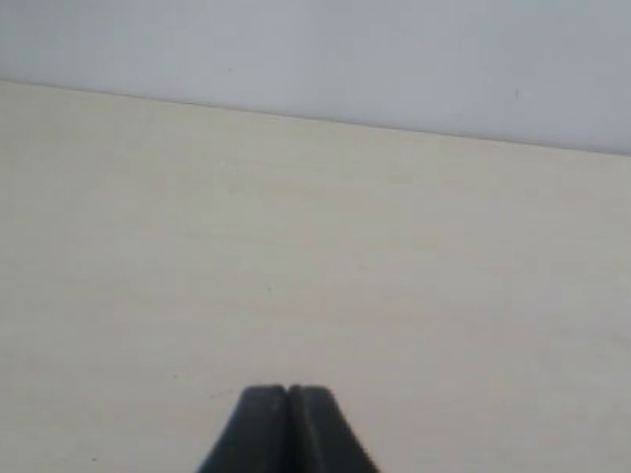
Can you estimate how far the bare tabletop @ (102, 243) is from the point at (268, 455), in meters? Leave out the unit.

0.403

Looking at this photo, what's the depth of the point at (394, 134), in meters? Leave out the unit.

0.678

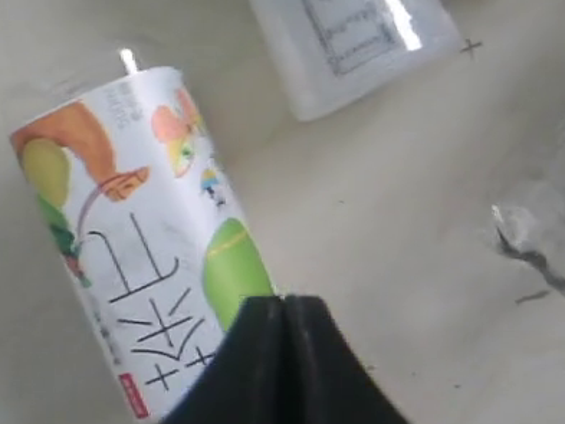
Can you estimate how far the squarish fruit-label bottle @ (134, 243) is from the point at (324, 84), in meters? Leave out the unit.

0.082

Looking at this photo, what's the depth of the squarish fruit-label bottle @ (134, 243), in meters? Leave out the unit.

0.236

